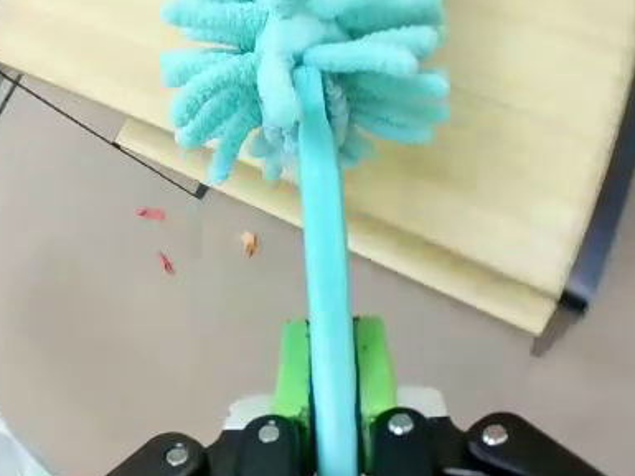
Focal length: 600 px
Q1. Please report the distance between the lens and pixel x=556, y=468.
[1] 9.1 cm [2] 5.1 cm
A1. [1] 9.1 cm

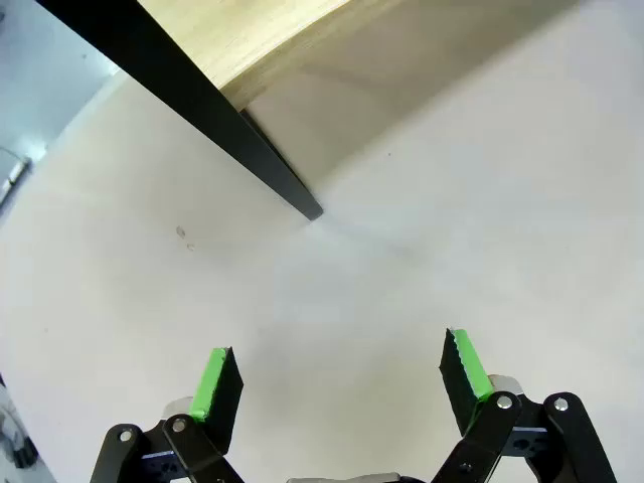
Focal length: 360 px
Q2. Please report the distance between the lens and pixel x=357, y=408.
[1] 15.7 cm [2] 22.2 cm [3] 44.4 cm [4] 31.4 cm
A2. [2] 22.2 cm

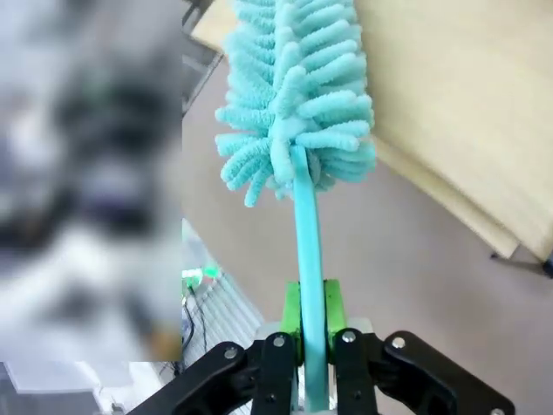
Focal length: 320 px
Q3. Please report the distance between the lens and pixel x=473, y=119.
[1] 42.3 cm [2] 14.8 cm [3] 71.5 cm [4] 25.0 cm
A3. [2] 14.8 cm

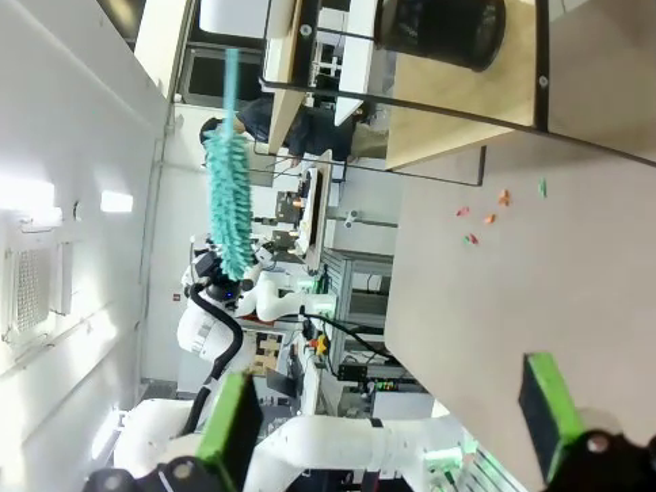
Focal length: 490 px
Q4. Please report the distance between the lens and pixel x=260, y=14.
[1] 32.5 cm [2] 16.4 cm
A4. [1] 32.5 cm

